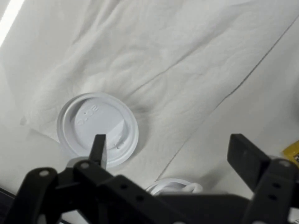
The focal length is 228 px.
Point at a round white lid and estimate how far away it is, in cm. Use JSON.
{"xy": [96, 121], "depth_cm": 27.3}
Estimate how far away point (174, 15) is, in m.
0.220
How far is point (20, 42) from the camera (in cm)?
25.4
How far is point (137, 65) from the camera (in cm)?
24.3
